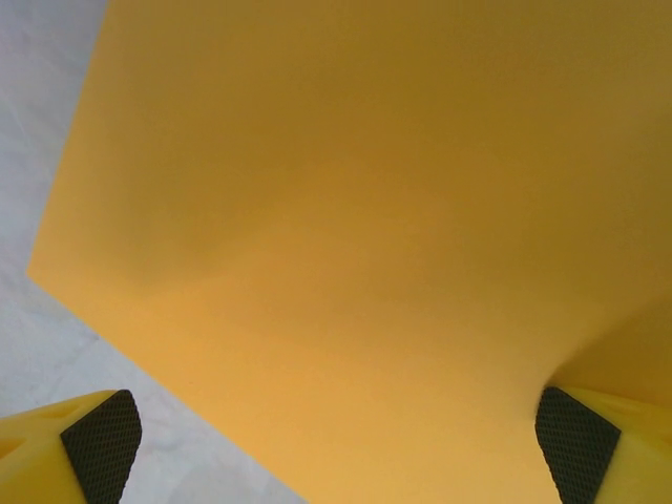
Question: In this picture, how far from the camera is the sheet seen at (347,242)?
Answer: 8.9cm

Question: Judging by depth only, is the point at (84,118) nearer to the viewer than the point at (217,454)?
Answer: Yes

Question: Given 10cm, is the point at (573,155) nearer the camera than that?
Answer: Yes

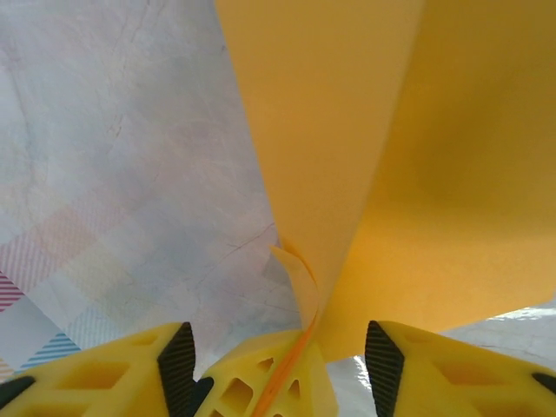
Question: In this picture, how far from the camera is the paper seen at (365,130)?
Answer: 10.1cm

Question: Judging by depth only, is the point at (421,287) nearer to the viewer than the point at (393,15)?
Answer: No

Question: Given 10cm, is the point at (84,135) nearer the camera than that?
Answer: No

